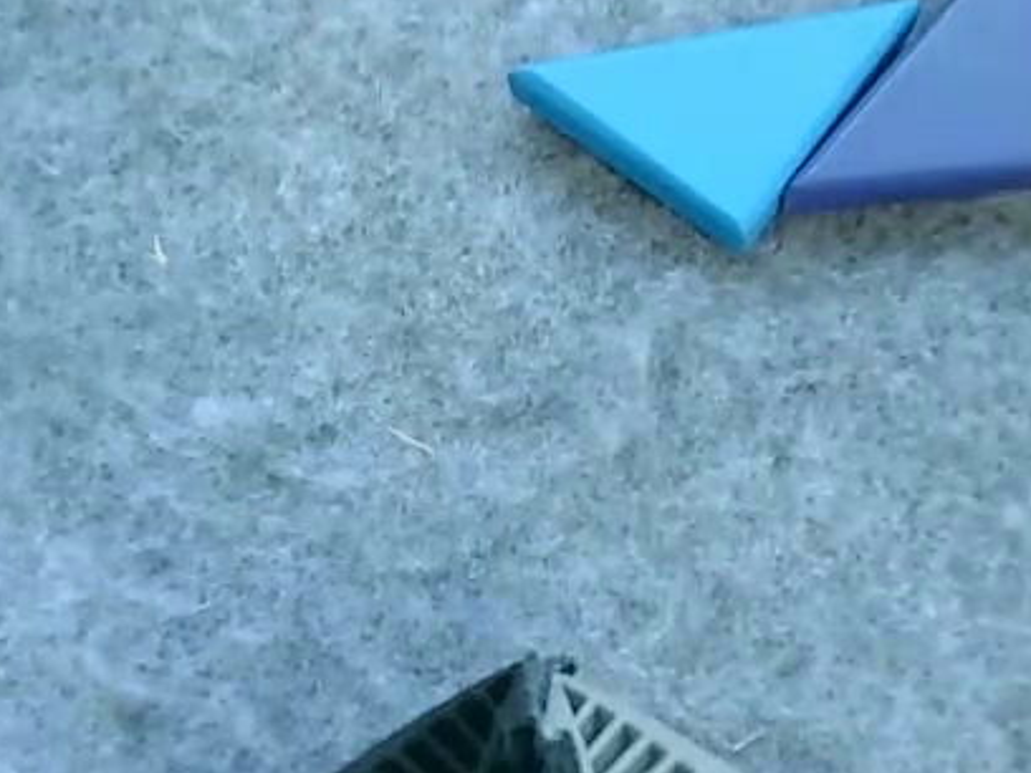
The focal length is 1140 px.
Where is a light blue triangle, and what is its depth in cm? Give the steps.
Location: (734, 102)
Edge pixels: (712, 33), (749, 245)
Size in the image = sqrt((749 - 712)**2 + (245 - 33)**2) = 215 px
True size ~ 2.4 cm
Depth = focal length * true size / size in the image = 1140 * 2.4 / 215 = 12.7 cm
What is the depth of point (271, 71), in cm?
14.1
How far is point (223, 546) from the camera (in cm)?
13.9
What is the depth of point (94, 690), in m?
0.140
